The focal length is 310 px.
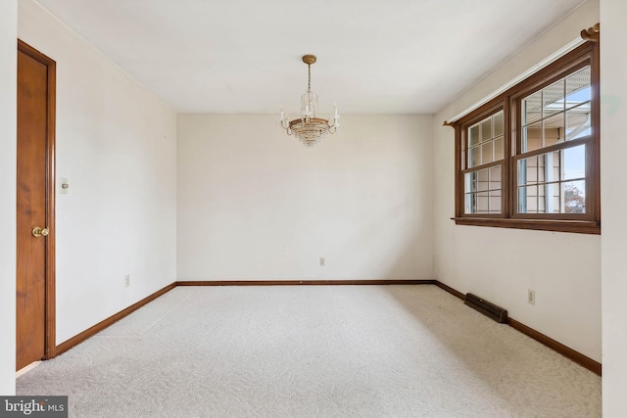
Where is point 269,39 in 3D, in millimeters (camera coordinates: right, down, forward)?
(-361, -1404, 2533)

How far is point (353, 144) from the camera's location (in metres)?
4.56

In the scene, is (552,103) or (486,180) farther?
(486,180)

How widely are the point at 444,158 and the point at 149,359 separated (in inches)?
161

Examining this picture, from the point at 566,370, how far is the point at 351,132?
3.54 metres

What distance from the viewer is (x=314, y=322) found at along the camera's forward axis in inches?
117

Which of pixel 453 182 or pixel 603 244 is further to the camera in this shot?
pixel 453 182

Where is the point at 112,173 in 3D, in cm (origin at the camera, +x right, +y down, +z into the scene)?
(-194, -34, 295)

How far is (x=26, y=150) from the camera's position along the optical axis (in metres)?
2.04

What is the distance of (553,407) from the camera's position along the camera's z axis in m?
1.66

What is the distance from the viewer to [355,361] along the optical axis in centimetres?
218

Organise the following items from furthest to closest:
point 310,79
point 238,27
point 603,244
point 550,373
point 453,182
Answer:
1. point 453,182
2. point 310,79
3. point 238,27
4. point 550,373
5. point 603,244

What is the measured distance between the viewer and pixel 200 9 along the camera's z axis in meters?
2.15

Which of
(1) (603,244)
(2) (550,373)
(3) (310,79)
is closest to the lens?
(1) (603,244)

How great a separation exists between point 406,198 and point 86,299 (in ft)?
13.0

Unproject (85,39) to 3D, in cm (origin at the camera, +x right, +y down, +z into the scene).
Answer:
(-190, -141, 255)

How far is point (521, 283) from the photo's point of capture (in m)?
2.76

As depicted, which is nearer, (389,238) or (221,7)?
(221,7)

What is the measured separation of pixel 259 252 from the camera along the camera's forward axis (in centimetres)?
454

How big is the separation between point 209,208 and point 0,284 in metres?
3.51

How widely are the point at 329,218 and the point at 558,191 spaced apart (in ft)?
8.94

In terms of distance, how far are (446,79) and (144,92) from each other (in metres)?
3.45

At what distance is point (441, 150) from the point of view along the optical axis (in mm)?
4367
